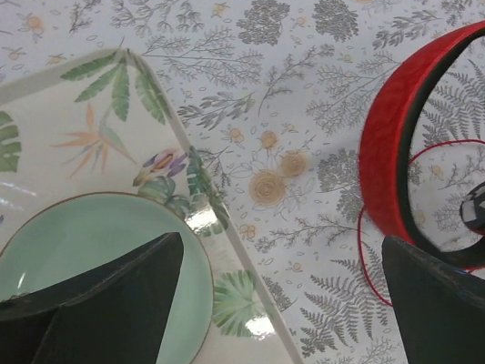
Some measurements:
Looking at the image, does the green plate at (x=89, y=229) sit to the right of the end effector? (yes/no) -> No.
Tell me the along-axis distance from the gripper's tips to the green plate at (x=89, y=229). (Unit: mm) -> Something like 113 millimeters.
